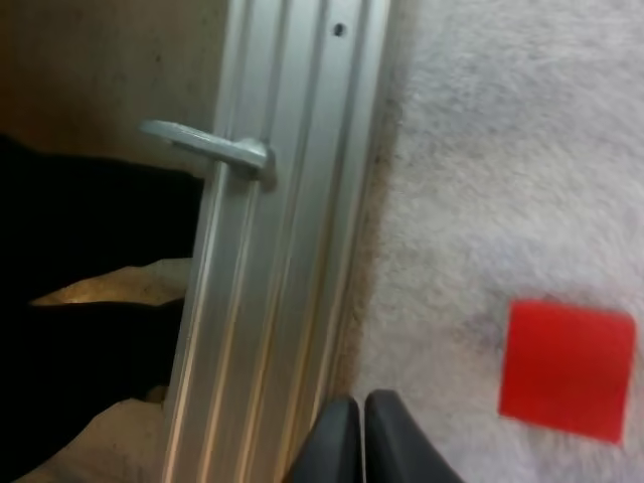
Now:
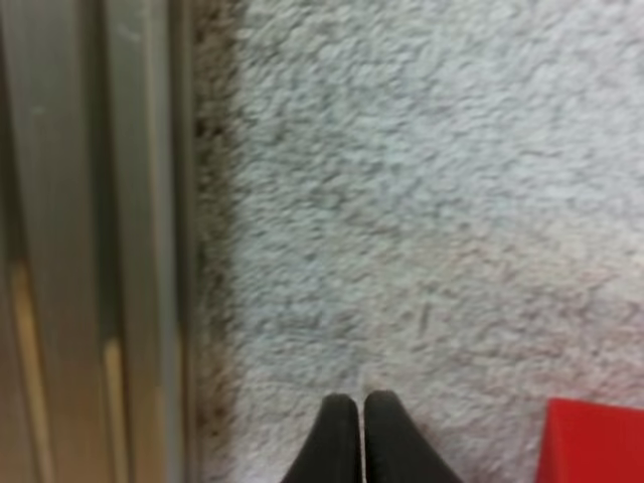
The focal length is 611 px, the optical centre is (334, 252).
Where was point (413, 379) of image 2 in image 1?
[457, 280]
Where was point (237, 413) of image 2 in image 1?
[366, 299]
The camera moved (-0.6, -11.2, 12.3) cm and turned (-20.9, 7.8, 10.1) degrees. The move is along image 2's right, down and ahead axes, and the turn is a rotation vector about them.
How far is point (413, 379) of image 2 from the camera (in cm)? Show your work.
Match in image 1: (457, 280)
Lens distortion: small
With the camera's turn undone = (457, 280) rotated by (20.9, -7.8, -10.1) degrees = (359, 37)
Disparity in y = 37 − 379 = -342 px
Pixels from centre = 37 − 252 = -215 px
Depth = (focal length × move down − pixels from centre × move ahead) ÷ disparity = (611 × (-11.2) − (-215) × 12.3) ÷ (-342) = (-6843.2 − (-2644.5)) ÷ (-342) = -4198.7 ÷ (-342) = 12.3 cm
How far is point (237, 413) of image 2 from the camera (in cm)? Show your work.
Match in image 1: (366, 299)
Lens distortion: small
With the camera's turn undone = (366, 299) rotated by (20.9, -7.8, -10.1) degrees = (269, 73)
Disparity in y = 73 − 413 = -340 px
Pixels from centre = 73 − 252 = -179 px
Depth = (focal length × move down − pixels from centre × move ahead) ÷ disparity = (611 × (-11.2) − (-179) × 12.3) ÷ (-340) = (-6843.2 − (-2201.7)) ÷ (-340) = -4641.5 ÷ (-340) = 13.7 cm
